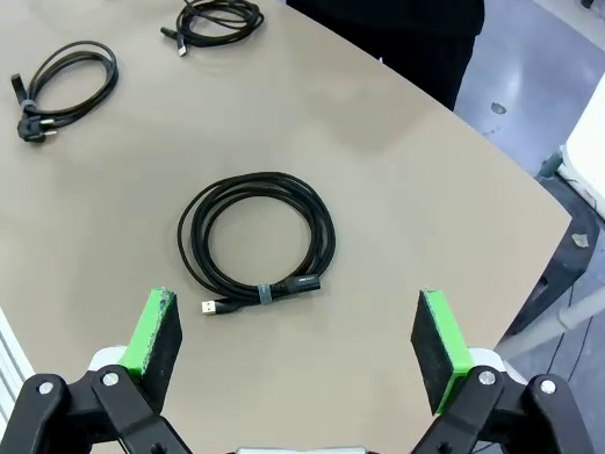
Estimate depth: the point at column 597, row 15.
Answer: I'd estimate 2.72 m.
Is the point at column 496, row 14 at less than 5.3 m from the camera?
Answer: yes
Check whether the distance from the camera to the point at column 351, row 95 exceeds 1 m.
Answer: no
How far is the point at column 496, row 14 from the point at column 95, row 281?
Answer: Approximately 2.88 m.
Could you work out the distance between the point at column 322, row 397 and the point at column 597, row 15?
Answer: 4.07 m
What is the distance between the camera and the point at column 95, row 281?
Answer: Somewhere near 0.40 m.
